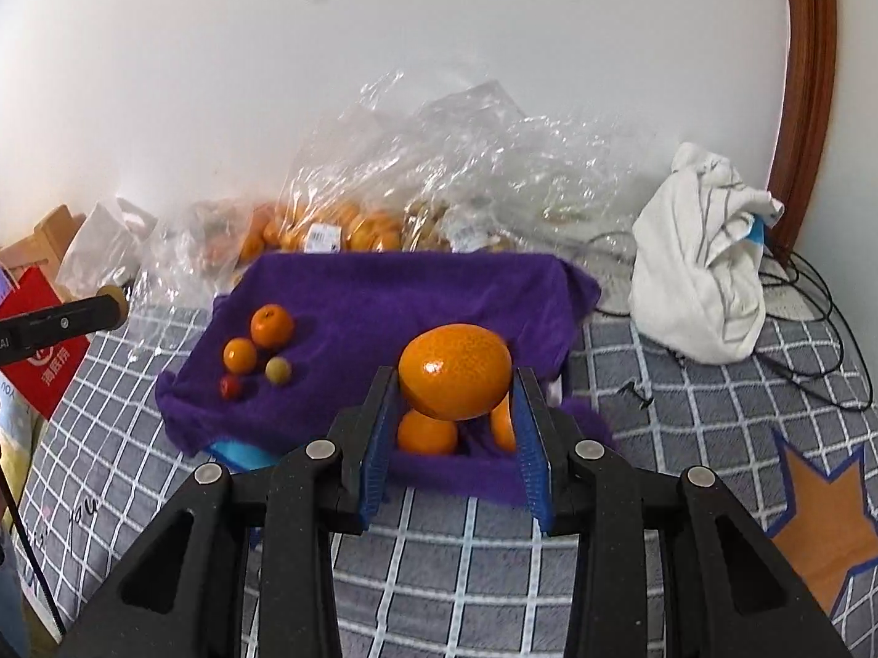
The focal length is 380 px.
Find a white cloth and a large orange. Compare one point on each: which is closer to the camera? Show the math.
White cloth: pixel (695, 297), depth ~ 24.7 cm
Large orange: pixel (455, 372), depth ~ 10.6 cm
Comparison: 10.6 < 24.7
Closer to the camera: large orange
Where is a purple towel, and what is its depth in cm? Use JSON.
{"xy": [356, 308], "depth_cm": 36.5}
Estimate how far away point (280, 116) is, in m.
0.448
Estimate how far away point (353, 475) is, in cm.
7.2
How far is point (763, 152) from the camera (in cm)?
39.0
